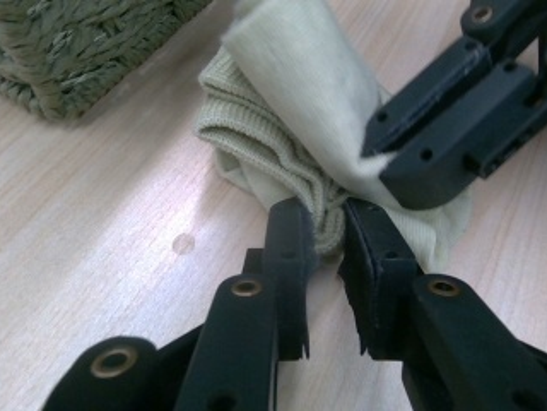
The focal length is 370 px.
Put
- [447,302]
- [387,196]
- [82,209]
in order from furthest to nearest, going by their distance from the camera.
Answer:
[82,209] → [387,196] → [447,302]

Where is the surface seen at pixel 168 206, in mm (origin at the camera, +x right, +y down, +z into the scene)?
(-31, 0, 112)

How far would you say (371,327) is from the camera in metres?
0.071

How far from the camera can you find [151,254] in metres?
0.105

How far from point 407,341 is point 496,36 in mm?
77

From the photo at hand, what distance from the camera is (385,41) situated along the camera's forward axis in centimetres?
16.3

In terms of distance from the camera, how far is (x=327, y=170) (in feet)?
0.293

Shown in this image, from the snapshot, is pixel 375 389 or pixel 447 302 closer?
pixel 447 302

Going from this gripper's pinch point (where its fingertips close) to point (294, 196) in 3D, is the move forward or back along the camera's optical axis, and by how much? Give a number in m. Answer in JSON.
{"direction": "back", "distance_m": 0.017}

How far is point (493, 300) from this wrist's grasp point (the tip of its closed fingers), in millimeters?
62

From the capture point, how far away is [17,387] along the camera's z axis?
0.283 ft

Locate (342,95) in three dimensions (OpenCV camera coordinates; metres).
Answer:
(0.016, -0.025, 0.083)

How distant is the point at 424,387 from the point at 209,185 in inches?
3.17

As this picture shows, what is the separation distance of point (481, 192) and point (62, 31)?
0.469ft

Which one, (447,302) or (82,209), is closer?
(447,302)

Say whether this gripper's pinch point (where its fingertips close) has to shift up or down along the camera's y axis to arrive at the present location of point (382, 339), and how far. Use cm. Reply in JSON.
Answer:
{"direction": "down", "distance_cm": 1.9}

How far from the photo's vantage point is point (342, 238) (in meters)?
0.096

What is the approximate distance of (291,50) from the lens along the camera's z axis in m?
0.079

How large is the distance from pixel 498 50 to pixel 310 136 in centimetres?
5.6

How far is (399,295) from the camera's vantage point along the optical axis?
0.225ft

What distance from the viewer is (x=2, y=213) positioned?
0.103 m

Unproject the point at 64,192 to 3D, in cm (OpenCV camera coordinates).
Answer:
(-6.0, -0.4, 10.8)

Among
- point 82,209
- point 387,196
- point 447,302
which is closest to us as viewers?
point 447,302

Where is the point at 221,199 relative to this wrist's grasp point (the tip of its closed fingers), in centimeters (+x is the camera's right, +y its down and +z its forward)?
(-3.1, -0.9, 0.3)

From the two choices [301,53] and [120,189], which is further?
[120,189]

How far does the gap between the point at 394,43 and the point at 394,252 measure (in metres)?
0.128
